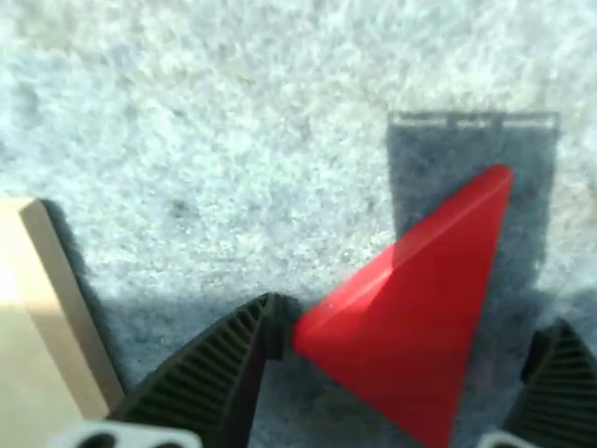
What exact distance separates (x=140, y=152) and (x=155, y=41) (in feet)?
0.081

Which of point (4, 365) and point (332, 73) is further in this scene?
point (4, 365)

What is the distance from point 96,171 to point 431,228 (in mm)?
80

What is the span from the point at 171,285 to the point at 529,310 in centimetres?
9.8

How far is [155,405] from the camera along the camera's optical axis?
80 mm

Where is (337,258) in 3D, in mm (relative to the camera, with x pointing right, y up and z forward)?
(7, -9, 109)

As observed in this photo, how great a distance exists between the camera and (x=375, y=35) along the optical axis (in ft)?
0.279

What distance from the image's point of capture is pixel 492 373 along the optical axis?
127 millimetres

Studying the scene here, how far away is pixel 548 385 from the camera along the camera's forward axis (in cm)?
8.6

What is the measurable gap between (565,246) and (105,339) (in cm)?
12.9

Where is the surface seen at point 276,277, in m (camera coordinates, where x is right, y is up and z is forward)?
(-0.009, -0.014, 0.113)

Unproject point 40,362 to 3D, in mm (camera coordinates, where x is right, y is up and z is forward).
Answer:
(-80, -41, 126)

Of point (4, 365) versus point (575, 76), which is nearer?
point (575, 76)

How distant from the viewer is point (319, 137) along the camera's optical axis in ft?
0.311

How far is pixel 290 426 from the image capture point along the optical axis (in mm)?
139

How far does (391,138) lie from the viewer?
95mm

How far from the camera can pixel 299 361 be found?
0.414ft

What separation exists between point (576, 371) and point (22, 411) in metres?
0.160

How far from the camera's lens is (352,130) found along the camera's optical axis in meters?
0.094

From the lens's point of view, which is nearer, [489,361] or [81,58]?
[81,58]

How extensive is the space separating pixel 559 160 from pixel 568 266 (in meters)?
0.030
